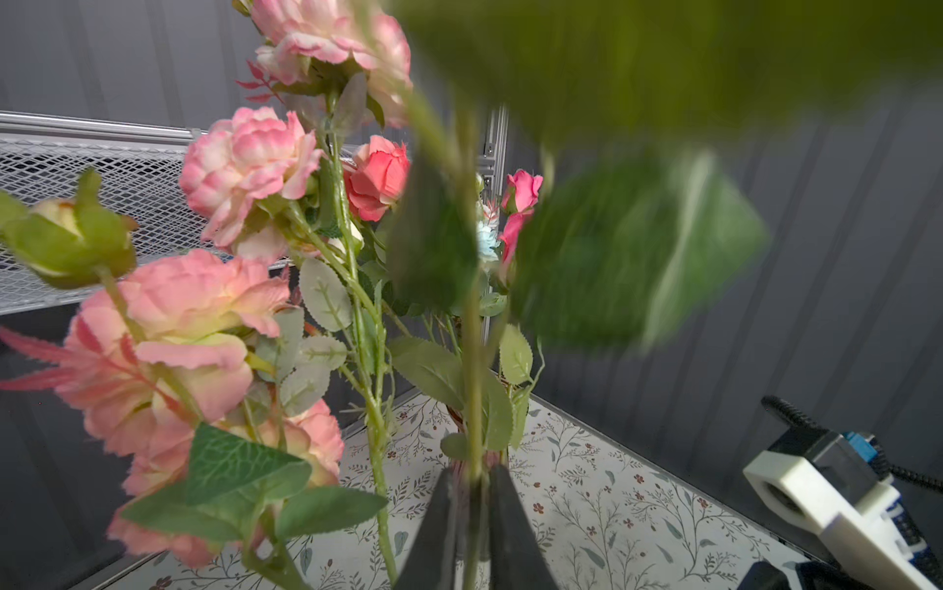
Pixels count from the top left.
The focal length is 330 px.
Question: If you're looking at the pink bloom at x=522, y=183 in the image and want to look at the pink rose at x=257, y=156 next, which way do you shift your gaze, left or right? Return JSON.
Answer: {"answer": "left"}

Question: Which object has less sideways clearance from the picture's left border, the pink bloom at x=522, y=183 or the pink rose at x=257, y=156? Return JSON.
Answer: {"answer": "the pink rose"}

